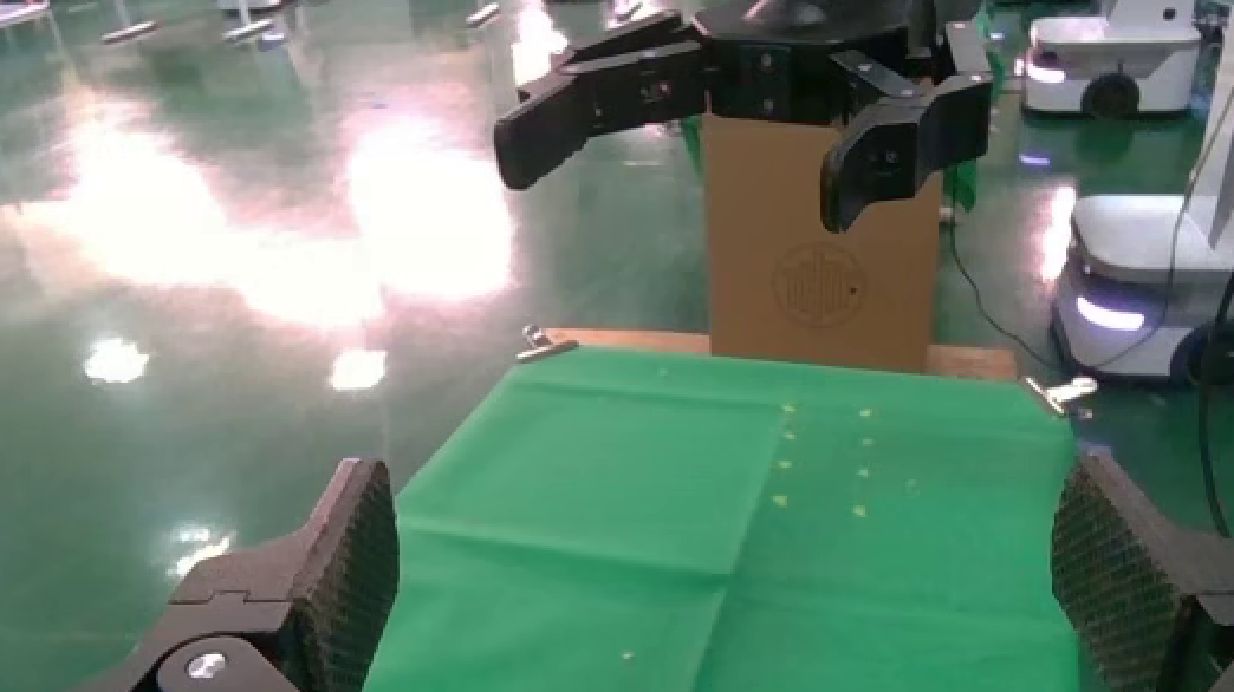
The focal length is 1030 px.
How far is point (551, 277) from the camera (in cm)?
317.2
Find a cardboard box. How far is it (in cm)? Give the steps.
Location: (819, 294)
Edges: (708, 235), (937, 253)
Size in the image = √((937 − 708)² + (253 − 235)²) = 230 px
Physical size ≈ 39.3 cm
Distance from the camera = focal length × physical size ÷ size in the image = 1030 × 39.3 ÷ 230 = 176.0 cm
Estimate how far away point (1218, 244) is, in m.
2.066
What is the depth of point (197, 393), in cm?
263.3
